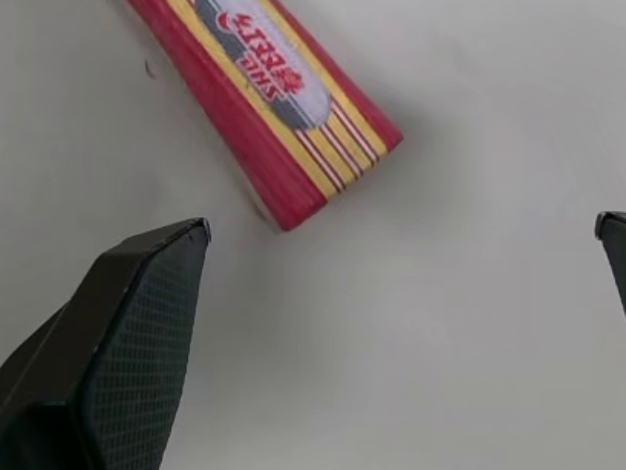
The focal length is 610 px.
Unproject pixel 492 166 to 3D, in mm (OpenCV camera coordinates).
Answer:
(47, -18, 155)

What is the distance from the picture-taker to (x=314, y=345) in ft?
0.42

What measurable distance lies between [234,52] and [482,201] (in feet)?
0.24

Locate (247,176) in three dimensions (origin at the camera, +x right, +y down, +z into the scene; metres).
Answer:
(-0.013, -0.012, 0.125)

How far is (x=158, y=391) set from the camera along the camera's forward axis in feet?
0.27

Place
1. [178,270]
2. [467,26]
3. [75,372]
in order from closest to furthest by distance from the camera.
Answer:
[75,372], [178,270], [467,26]

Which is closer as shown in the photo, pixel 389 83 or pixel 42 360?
pixel 42 360

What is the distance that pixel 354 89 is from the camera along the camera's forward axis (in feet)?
0.42

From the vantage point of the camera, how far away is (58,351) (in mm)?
67

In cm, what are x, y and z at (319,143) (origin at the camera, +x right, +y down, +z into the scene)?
(0.1, -1.9, 12.2)

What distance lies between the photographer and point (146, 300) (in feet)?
0.25

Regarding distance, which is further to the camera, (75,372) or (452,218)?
(452,218)

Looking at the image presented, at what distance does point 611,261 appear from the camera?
0.10 meters

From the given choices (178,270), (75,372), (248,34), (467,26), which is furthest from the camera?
(467,26)

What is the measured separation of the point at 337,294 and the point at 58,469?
7.8 centimetres

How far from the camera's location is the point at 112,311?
0.07m

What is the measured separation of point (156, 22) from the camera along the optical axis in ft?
0.39

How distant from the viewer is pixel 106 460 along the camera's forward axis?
0.07 metres

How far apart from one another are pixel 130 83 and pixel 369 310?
0.07m

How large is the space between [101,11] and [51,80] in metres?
0.02

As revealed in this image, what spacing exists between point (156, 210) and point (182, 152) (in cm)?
1.5

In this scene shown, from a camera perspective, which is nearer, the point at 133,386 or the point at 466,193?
the point at 133,386
